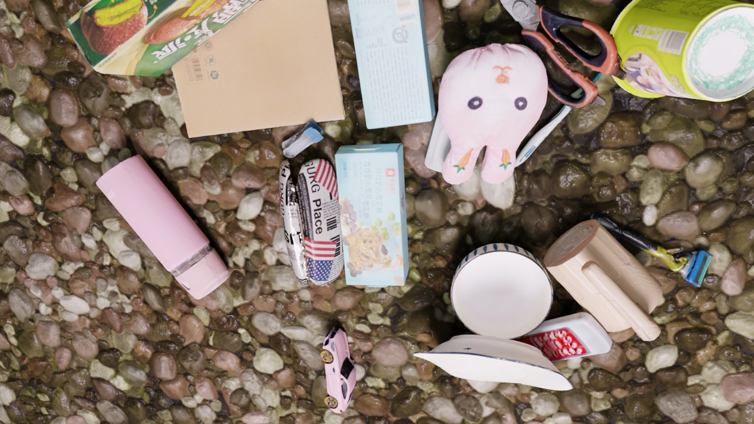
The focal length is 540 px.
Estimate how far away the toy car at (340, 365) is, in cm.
74.1
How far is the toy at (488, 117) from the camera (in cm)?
58.4
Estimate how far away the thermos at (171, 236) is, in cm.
71.7
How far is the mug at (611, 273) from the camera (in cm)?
60.2
